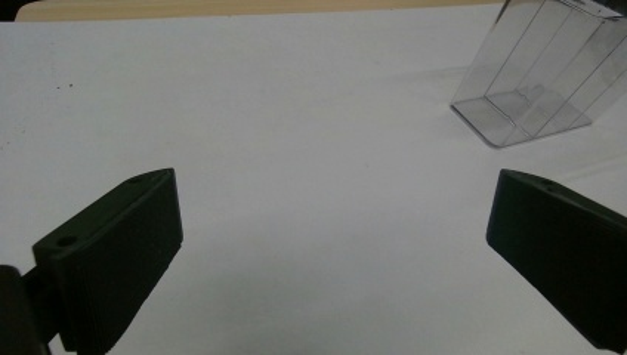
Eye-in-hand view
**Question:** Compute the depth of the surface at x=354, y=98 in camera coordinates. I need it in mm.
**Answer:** 273 millimetres

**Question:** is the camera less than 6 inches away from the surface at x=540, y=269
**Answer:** Yep

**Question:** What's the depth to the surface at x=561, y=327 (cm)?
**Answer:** 16.7 centimetres

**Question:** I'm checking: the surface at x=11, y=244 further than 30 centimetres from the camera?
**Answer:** Nope

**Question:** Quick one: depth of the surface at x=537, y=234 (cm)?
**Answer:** 8.0 centimetres

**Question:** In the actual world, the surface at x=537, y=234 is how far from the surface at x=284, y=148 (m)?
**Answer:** 0.168 metres

